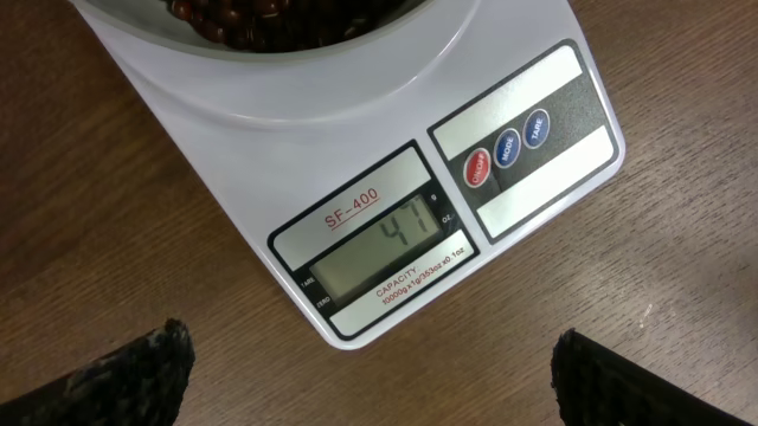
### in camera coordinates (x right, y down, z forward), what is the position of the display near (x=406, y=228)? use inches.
[0.4, 0.2, 6.0]

